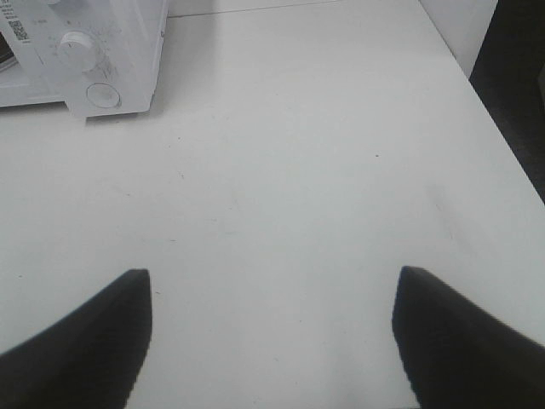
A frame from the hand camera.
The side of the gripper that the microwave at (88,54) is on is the left.
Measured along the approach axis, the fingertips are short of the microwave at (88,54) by 35.7 cm.
